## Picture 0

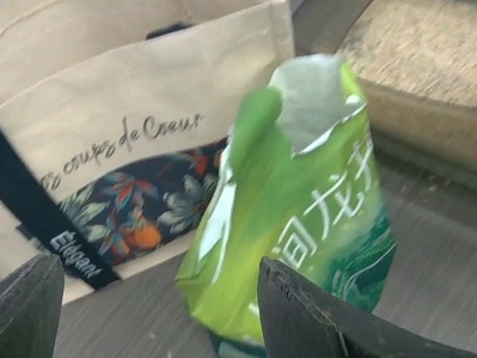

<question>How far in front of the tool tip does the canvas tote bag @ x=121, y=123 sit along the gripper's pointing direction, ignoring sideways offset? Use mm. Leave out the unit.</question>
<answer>234</answer>
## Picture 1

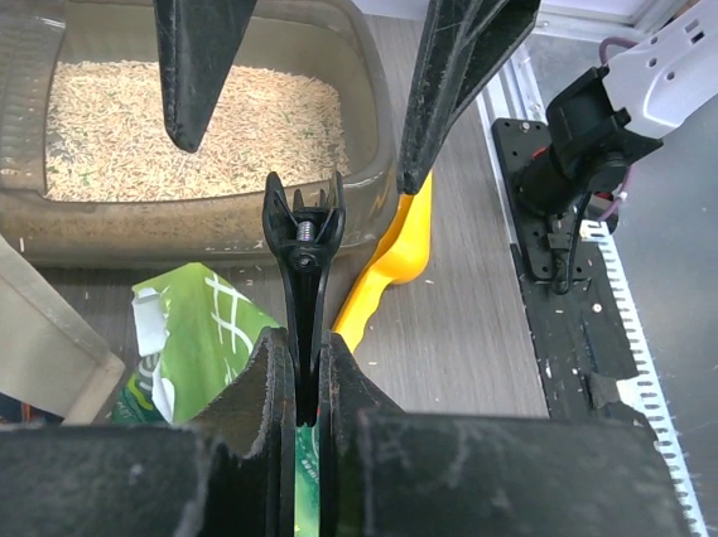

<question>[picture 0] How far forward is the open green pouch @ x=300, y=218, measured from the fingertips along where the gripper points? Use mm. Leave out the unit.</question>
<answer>114</answer>
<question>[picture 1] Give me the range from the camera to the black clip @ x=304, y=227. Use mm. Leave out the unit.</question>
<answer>139</answer>
